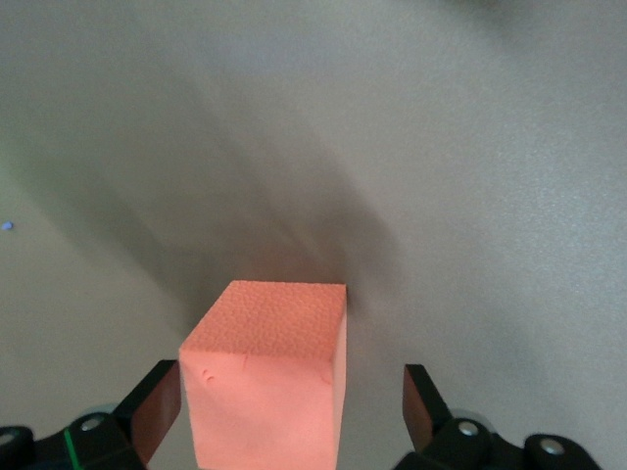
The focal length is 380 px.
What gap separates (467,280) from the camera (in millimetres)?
176

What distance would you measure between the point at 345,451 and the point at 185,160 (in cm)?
18.7

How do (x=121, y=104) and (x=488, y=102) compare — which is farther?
(x=121, y=104)

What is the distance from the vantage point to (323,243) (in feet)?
0.594

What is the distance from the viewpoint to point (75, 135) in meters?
0.183

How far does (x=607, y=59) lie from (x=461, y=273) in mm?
98

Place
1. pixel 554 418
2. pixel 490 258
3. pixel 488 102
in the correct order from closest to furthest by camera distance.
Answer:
pixel 488 102, pixel 490 258, pixel 554 418

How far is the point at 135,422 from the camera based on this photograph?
0.115 meters

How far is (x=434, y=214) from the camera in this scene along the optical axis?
0.551ft

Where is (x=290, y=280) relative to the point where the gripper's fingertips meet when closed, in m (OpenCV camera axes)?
(-0.003, -0.042, 0.026)

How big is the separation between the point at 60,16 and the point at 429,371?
240 millimetres

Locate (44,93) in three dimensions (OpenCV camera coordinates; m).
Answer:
(-0.129, -0.069, 0.178)

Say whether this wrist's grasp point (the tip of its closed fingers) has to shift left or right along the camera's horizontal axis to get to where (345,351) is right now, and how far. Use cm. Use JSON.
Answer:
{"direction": "right", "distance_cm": 2.5}

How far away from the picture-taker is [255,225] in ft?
0.602

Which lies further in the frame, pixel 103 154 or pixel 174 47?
pixel 103 154

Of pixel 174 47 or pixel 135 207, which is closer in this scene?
pixel 174 47

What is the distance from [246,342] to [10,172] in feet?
0.530

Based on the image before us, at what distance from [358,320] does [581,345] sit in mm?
105

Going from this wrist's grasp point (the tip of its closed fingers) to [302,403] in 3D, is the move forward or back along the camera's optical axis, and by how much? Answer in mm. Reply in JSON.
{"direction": "back", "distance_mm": 28}

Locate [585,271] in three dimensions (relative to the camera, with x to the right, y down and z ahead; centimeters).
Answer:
(11.8, 1.4, 16.6)

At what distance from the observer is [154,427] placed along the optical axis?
0.127 meters

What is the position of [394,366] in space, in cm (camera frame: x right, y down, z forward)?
(4.1, 6.7, 19.8)

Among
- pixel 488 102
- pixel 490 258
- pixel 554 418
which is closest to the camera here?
pixel 488 102

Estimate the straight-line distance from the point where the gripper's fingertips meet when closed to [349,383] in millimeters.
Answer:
53

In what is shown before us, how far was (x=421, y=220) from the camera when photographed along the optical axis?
0.170m

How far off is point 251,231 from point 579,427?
19.4 centimetres

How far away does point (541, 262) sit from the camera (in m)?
0.168
